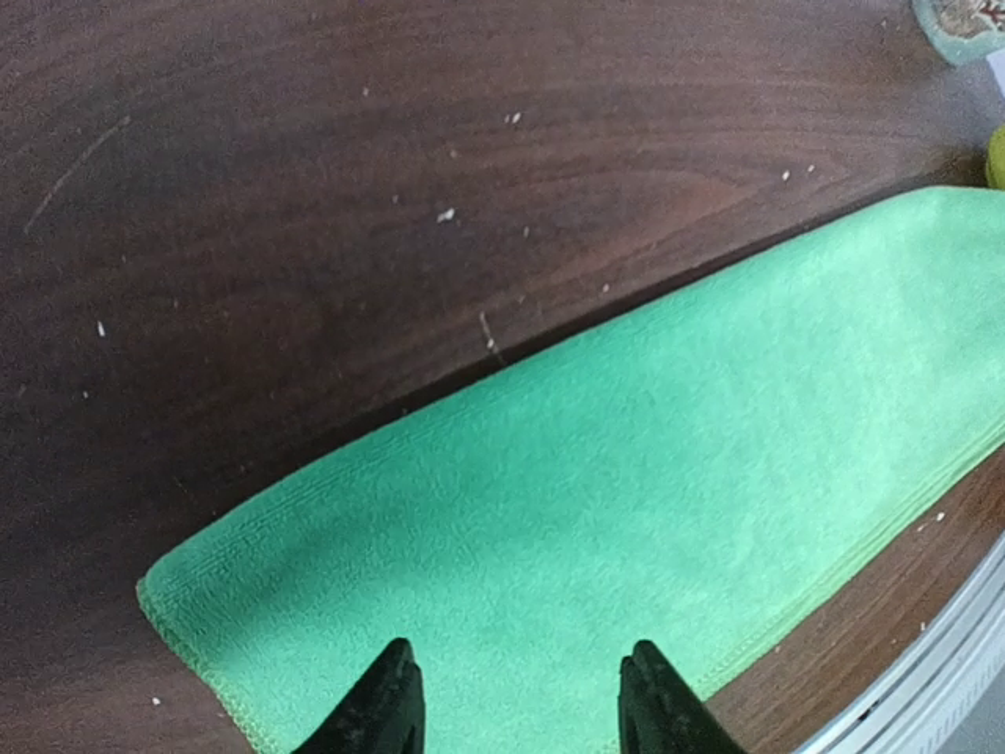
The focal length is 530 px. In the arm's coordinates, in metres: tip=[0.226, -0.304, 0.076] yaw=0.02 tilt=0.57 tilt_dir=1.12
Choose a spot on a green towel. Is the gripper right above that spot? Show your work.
Green towel: at (679, 478)
Spot straight below the gripper: (461, 578)
Offset right in the picture ≈ 0.077 m
Offset up in the picture ≈ 0.029 m
Picture right, in the arm's axes = (cos(yaw), sin(yaw)) = (cos(0.02), sin(0.02)) = (1.000, 0.020)
Picture up, in the arm's axes = (-sin(yaw), cos(yaw)) = (-0.020, 1.000)
Move = offset right * picture right + offset up * picture up = 0.077 * (1.000, 0.020) + 0.029 * (-0.020, 1.000) = (0.076, 0.031) m
Target = tip + move = (0.226, -0.304) + (0.076, 0.031) = (0.302, -0.273) m
Distance to move = sqrt(0.076^2 + 0.031^2) = 0.082 m
Lined up (within 0.02 m)? 0.082 >= 0.02, so no
